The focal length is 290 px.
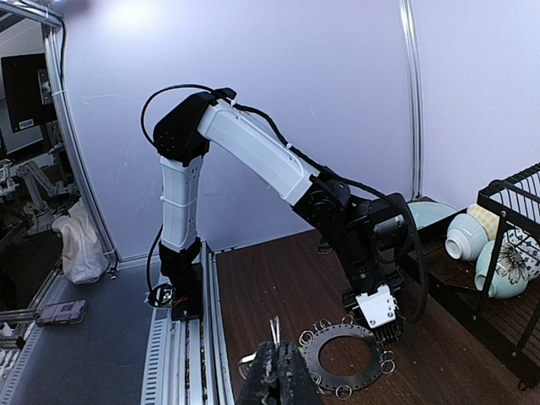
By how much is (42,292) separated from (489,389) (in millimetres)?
1103

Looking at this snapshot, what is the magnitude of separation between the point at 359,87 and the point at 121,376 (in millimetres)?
907

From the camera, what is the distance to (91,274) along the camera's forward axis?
659 millimetres

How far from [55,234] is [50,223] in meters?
0.066

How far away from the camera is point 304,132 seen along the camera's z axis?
0.773 m

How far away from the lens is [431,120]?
0.776 metres

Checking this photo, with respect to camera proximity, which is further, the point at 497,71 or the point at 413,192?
the point at 413,192

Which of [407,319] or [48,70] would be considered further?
[48,70]

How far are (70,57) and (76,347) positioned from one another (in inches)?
27.59

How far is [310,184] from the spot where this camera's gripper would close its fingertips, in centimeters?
28.4

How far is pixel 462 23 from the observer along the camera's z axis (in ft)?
1.723

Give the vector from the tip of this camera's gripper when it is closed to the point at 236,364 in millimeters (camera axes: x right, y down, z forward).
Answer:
(-65, 224, 338)

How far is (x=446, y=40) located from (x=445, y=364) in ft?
2.522

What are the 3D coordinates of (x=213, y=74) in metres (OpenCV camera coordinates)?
(-0.152, -0.313, 0.660)

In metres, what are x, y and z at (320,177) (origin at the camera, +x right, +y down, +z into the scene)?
(0.063, -0.030, 0.384)

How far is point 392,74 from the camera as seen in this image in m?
0.767

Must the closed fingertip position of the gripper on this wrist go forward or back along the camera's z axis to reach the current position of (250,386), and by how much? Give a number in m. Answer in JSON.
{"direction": "back", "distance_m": 0.027}

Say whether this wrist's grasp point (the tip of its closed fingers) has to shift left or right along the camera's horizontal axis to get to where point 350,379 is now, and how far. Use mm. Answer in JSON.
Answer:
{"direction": "right", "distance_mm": 116}

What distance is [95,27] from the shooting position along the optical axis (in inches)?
21.12

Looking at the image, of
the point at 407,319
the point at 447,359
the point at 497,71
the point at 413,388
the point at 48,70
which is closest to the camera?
the point at 413,388

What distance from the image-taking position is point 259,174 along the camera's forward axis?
38.7cm

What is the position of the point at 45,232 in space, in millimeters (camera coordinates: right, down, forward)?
(-1044, 150, 1021)

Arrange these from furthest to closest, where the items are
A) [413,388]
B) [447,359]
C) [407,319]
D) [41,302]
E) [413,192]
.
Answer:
[413,192] > [41,302] > [407,319] > [447,359] > [413,388]

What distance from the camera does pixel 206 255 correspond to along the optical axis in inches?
30.42

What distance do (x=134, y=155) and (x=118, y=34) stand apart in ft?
1.065

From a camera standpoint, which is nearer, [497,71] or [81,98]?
[497,71]

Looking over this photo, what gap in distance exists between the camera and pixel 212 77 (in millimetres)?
663
